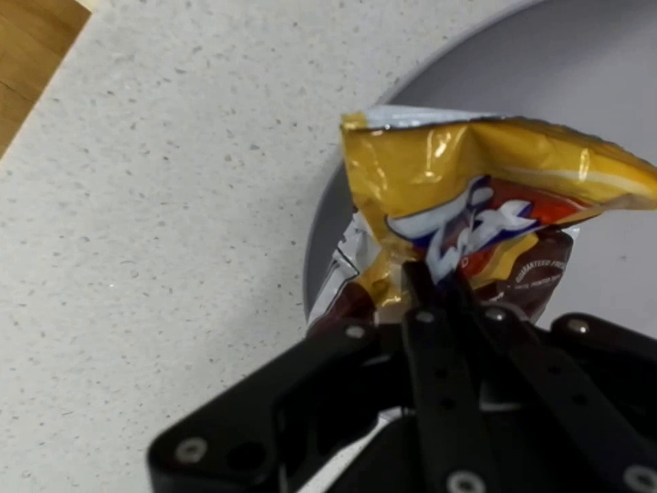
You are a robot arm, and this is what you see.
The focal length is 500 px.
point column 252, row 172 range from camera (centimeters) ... 21.9
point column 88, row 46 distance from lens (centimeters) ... 18.5
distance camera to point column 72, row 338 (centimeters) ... 25.8
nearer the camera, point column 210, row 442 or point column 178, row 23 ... point column 210, row 442
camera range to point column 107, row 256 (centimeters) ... 23.5
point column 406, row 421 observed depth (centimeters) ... 9.3
